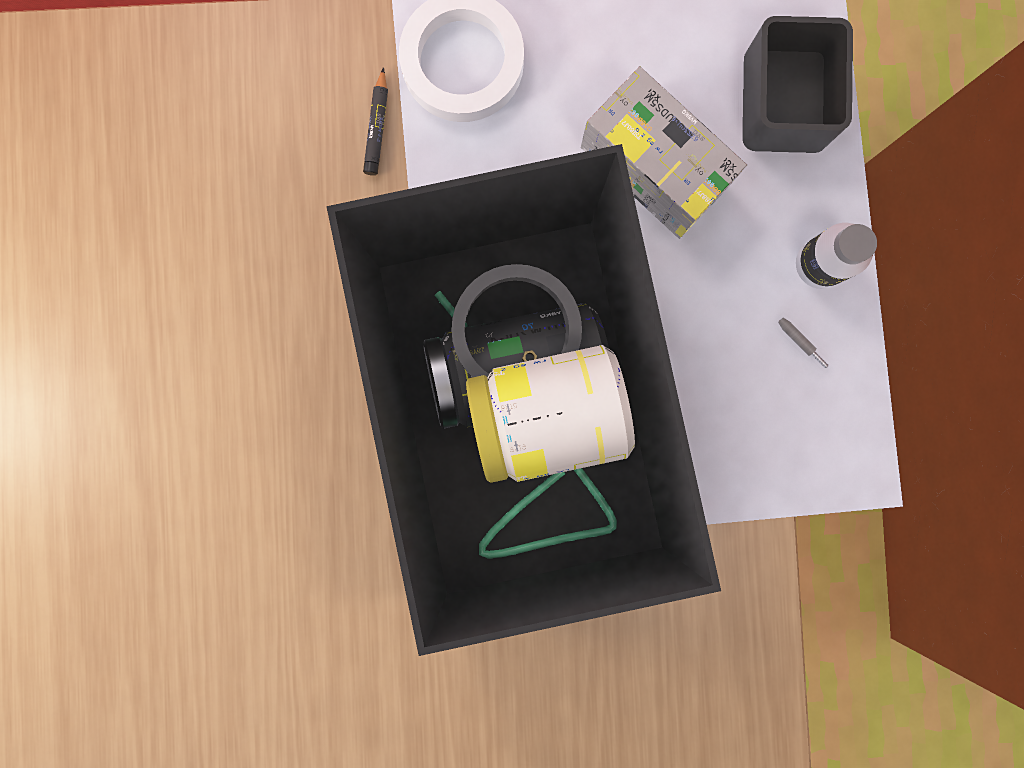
distance camera the plug near [800, 340]
A. 63.8 inches B. 17.8 inches C. 33.7 inches

C

Depth reading at pixel [627, 494]?
A. 54.5 inches B. 33.7 inches

B

How far is the box near [663, 151] from me, looking through this camera?
A. 31.5 inches B. 57.8 inches

A

Report the depth value at pixel [805, 501].
A. 71.5 inches B. 33.8 inches

B

Can you estimate how far the box near [663, 151] is from pixel [347, 604]?
A. 4.6 inches B. 18.4 inches C. 9.2 inches D. 2.3 inches

B

How far off is pixel [412, 318] from whoever took this picture?
A. 34.0 inches B. 71.2 inches

A

